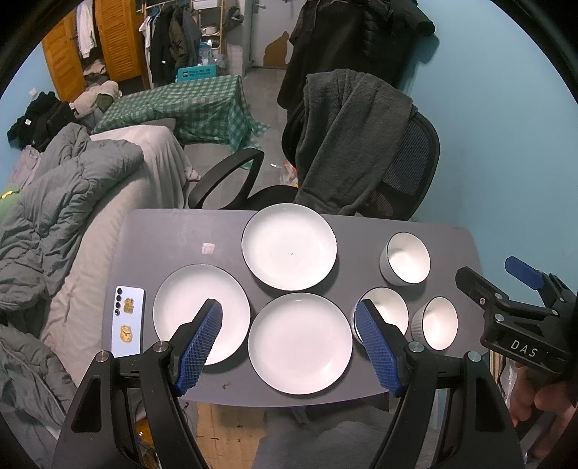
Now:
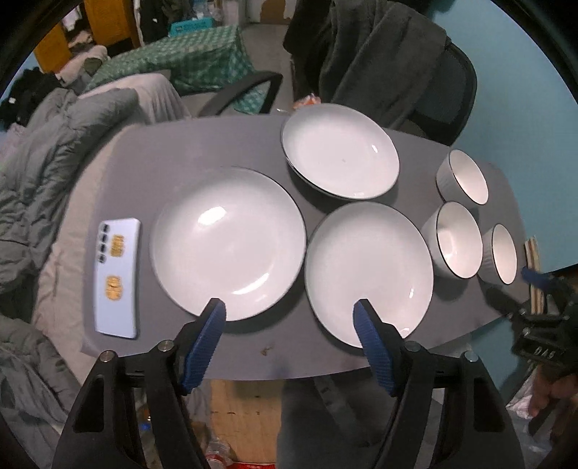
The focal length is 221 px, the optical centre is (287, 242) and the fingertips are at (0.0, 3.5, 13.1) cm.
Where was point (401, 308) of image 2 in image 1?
[325, 368]
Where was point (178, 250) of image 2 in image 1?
[170, 317]
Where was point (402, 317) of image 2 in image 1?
[324, 375]
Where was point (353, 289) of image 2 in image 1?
[288, 353]
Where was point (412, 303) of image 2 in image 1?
[333, 366]
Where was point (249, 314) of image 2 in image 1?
[213, 362]
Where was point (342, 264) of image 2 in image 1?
[279, 336]
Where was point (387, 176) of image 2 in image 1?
[323, 267]
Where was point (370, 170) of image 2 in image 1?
[312, 261]
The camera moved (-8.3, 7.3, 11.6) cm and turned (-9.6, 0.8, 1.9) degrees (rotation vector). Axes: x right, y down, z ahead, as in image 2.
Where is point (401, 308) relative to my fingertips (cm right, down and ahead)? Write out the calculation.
In image 1: (325, 368)
Lens distortion: too large to triangulate
Depth ≈ 25.4 cm
Right of the camera ≈ 15.1 cm
Down from the camera ≈ 8.6 cm
From the fingertips = (right, down, depth) - fingertips = (15.1, 8.6, 25.4) - (0.0, 3.5, 13.1) = (15.1, 5.1, 12.3) cm
Is that point where the fingertips would close? no
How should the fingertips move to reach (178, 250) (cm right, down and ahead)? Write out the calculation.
In image 1: (170, 317)
Lens distortion: too large to triangulate
Depth ≈ 25.3 cm
Right of the camera ≈ -13.6 cm
Down from the camera ≈ 1.0 cm
From the fingertips = (right, down, depth) - fingertips = (-13.6, 1.0, 25.3) - (0.0, 3.5, 13.1) = (-13.6, -2.5, 12.2) cm
Is that point where the fingertips would close? no
